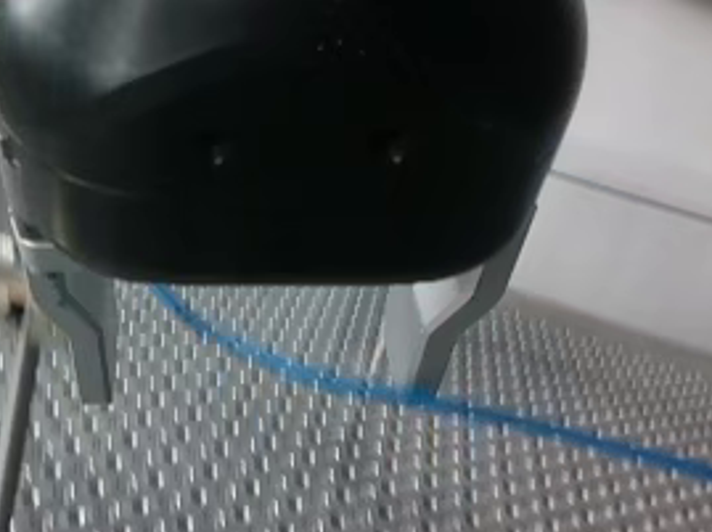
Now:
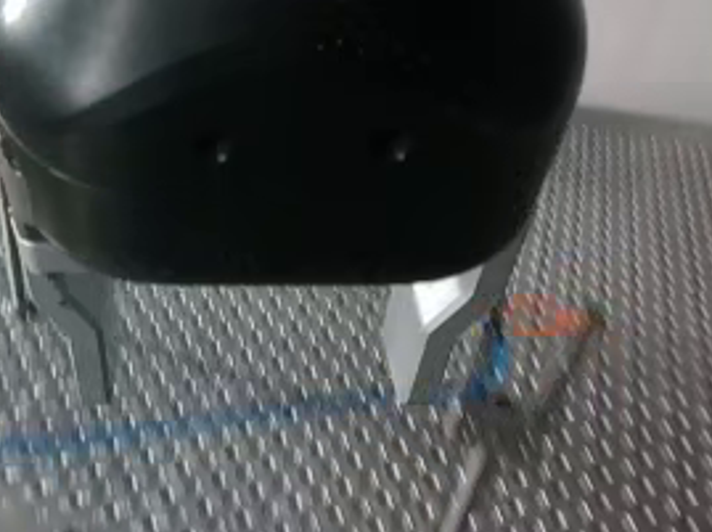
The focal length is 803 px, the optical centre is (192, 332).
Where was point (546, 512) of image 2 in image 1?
out of view
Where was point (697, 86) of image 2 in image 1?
[680, 321]
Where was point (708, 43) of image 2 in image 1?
[697, 279]
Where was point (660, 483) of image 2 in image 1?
out of view
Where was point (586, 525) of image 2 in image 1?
out of view
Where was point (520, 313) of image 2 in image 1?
out of view
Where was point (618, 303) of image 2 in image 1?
out of view
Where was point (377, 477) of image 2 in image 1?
out of view
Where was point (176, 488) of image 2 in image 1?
out of view
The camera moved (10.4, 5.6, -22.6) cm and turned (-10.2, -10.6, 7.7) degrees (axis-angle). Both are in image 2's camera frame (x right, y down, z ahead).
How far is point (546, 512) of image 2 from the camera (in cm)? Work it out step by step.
In image 1: out of view, so can't triangulate
Depth by eye: about 39.6 cm
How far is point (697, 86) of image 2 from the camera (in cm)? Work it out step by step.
In image 1: (680, 321)
Lens distortion: small
With the camera's turn undone = (680, 321) rotated by (10.2, 10.6, -7.7) degrees = (913, 74)
Shift in x = 913 - 697 = 216 px
Pixels from centre = 913 - 192 = 721 px
Depth = (focal length * move right - pixels from centre * move ahead) / shift = (803 * 10.4 - 721 * (-22.6)) / 216 = (8351.2 - (-16294.6)) / 216 = 24645.8 / 216 = 114.1 cm
